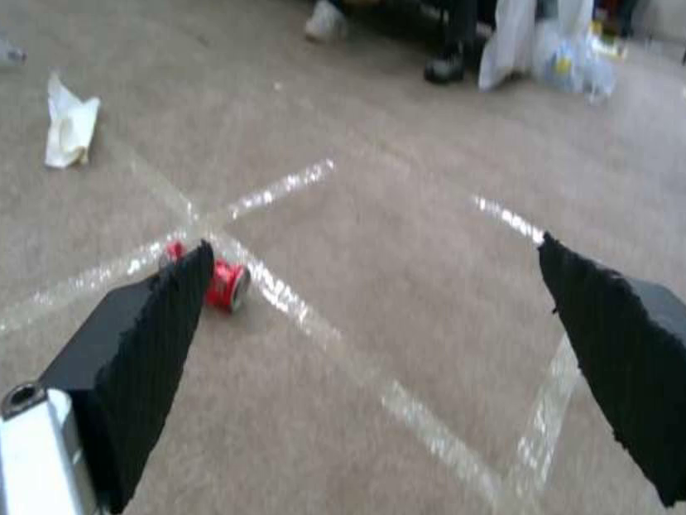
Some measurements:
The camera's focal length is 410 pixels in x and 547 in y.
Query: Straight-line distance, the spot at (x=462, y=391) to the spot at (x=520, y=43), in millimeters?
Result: 1651 mm or so.
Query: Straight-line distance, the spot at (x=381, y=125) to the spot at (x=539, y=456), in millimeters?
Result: 931 mm or so.
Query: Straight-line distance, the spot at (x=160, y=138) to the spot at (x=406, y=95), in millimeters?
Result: 928 mm or so.
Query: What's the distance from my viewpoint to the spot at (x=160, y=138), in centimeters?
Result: Estimated at 98.2 cm.
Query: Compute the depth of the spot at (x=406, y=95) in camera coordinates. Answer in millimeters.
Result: I'd say 1552 mm.
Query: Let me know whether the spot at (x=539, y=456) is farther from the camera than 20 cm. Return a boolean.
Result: True
